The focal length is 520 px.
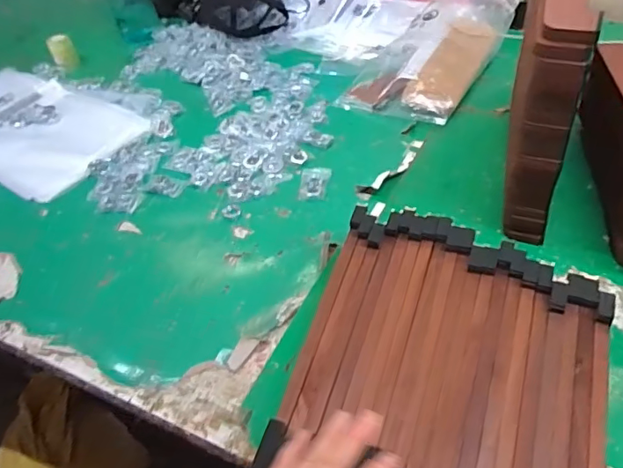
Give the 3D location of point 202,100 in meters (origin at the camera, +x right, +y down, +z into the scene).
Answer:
(-0.225, -0.278, 1.095)

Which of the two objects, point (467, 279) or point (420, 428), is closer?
point (420, 428)

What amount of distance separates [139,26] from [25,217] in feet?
2.450

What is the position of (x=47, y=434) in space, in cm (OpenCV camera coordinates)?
(-55.5, 42.1, 113.3)

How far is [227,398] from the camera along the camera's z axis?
1.990 feet

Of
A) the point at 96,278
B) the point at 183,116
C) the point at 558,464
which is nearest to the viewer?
the point at 558,464

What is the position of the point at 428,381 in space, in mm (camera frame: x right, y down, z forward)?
(121, 151, 537)

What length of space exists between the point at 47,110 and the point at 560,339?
1.103 m

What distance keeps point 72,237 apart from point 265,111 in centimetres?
42.6

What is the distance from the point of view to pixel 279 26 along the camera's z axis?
1.325 metres

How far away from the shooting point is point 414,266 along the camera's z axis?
0.629 m

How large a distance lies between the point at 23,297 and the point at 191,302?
0.242 meters

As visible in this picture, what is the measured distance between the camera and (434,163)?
86.2 cm

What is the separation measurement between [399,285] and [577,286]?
0.195m

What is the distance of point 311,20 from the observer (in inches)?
52.57

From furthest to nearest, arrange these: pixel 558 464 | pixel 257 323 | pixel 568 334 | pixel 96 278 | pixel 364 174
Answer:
pixel 364 174, pixel 96 278, pixel 257 323, pixel 568 334, pixel 558 464

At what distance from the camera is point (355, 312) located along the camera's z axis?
59.9cm

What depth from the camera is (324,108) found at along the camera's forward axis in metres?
1.032

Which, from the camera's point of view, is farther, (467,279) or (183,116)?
(183,116)

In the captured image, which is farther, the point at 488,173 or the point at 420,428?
the point at 488,173

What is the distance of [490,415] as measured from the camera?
0.501 meters

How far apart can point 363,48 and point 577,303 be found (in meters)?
0.793

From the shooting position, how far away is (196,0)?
1372mm
